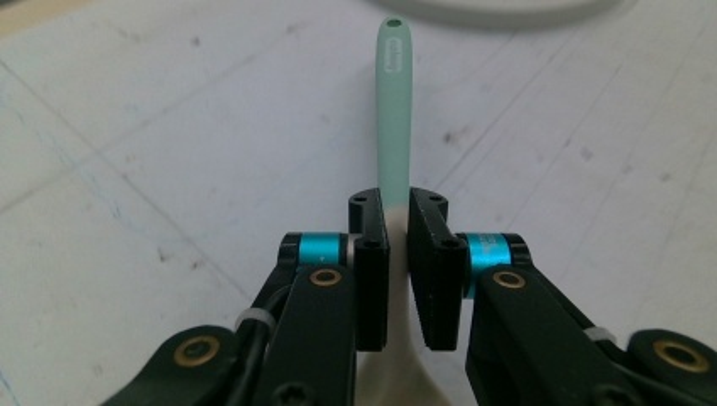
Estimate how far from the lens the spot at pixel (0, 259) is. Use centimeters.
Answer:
13.3 cm.
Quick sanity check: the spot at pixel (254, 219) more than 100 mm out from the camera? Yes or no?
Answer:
Yes.
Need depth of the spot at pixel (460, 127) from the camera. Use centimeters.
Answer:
16.8 cm.
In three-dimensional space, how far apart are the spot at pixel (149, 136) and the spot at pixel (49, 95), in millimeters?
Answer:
68 mm.
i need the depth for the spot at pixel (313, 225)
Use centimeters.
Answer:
14.0 cm.
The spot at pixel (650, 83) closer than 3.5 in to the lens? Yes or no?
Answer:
No.
